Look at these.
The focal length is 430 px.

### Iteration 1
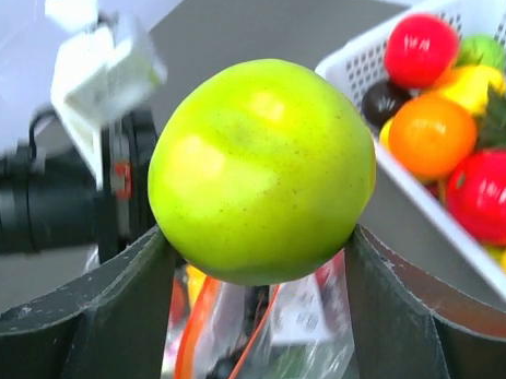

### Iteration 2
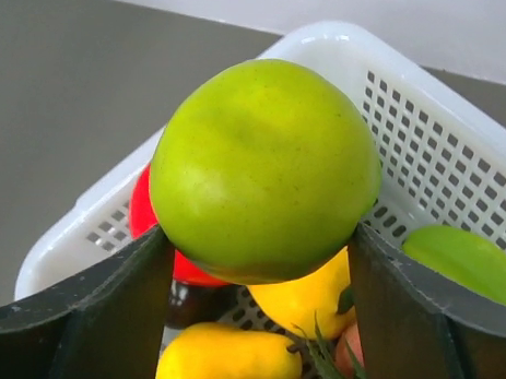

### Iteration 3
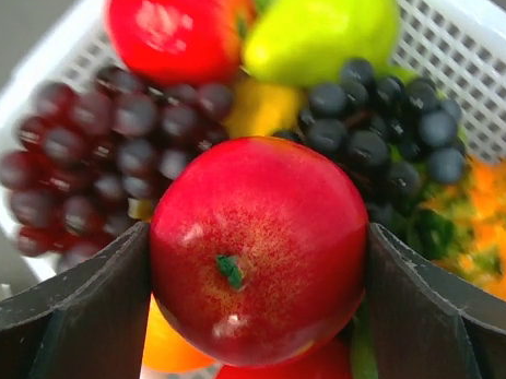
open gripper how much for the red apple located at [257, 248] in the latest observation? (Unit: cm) 6.3
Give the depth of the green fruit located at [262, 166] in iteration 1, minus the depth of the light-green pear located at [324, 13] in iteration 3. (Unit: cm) -9.9
